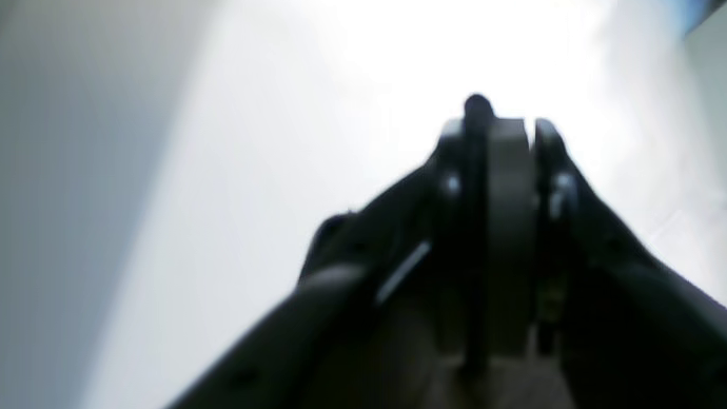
Q: Is the spot at pixel (x=247, y=395) set back farther from the camera than the spot at pixel (x=312, y=162)? Write 1 for yes and 0 for no.
A: 0
Q: Is the spot at pixel (x=131, y=115) set back farther from the camera than the spot at pixel (x=392, y=132)? Write 1 for yes and 0 for no.
A: 0
Q: Is the spot at pixel (x=410, y=122) set back farther from the camera than the spot at pixel (x=59, y=396)? Write 1 for yes and 0 for no.
A: 1
